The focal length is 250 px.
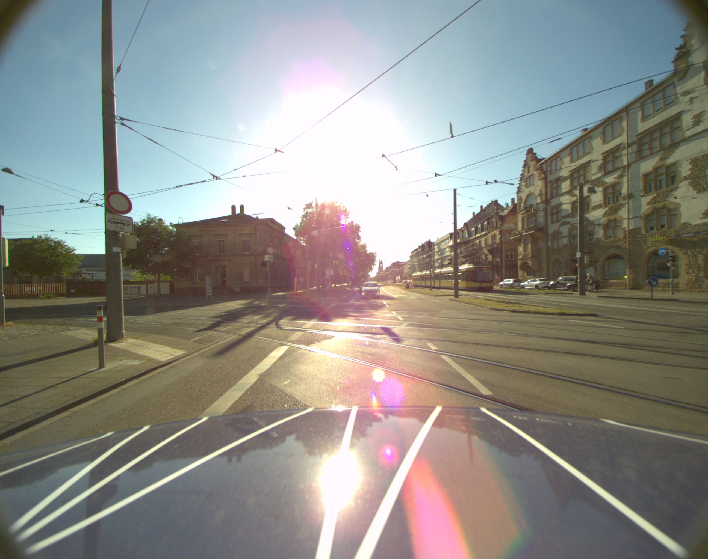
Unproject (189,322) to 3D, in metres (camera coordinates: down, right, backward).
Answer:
(1.68, -6.95, -10.43)

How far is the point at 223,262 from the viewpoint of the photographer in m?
34.8

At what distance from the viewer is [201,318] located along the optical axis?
37.3ft

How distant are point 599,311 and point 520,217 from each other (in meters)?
37.5

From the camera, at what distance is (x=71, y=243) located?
29511 millimetres

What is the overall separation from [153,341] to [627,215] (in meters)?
38.7

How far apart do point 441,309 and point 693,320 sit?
8.00 m

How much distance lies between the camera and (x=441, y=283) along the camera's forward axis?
3968 centimetres

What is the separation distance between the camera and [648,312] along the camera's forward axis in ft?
32.4

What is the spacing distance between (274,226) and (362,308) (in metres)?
27.1

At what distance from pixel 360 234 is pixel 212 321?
39134 millimetres

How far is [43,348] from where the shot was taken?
630cm

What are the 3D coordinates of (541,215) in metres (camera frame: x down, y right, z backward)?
(-9.93, 27.62, -36.86)

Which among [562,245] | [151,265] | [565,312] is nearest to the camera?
[565,312]

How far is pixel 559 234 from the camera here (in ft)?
112

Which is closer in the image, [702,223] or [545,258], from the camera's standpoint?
[702,223]

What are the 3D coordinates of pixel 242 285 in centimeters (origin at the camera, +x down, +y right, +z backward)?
(49, -1570, -3473)

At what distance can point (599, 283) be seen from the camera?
22719 millimetres

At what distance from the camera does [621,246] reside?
25678mm

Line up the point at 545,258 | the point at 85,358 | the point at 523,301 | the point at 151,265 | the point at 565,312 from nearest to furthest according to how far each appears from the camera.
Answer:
the point at 85,358 < the point at 565,312 < the point at 523,301 < the point at 151,265 < the point at 545,258

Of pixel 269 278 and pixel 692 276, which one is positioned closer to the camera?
pixel 692 276

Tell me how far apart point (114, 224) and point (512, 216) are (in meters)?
56.6

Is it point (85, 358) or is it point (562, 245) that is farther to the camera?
point (562, 245)
